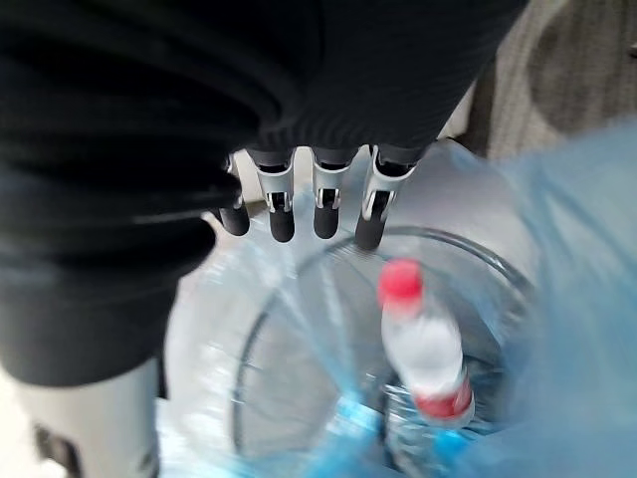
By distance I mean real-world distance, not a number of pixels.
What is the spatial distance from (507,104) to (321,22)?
56.8cm

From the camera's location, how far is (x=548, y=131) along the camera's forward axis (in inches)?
16.30

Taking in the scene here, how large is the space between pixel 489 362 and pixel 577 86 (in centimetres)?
42.0

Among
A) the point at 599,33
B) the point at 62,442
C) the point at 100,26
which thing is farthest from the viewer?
the point at 599,33

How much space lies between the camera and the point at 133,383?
0.06 m

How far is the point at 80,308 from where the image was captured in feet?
0.15

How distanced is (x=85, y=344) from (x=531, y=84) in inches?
24.96

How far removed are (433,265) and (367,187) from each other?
1.003 feet

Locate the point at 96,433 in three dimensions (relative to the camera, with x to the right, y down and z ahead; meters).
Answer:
(-0.043, 0.037, 0.061)

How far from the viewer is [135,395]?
0.06 meters

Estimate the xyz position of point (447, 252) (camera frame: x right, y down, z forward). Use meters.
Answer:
(0.189, 0.002, 0.407)

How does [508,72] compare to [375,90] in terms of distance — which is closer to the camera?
[375,90]

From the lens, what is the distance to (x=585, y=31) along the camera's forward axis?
45.4 centimetres

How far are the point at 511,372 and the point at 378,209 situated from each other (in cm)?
27.1

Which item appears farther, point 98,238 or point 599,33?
point 599,33

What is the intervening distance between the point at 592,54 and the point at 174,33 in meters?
0.65

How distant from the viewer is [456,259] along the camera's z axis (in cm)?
39.5

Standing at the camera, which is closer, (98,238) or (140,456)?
(98,238)

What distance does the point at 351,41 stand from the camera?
5.1 centimetres

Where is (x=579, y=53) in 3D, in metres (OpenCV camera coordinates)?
(0.415, -0.303, 0.443)

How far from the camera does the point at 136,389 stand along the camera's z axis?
0.06 meters

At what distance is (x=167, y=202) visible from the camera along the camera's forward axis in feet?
0.16

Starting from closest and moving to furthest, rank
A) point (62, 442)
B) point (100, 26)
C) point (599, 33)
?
point (100, 26)
point (62, 442)
point (599, 33)
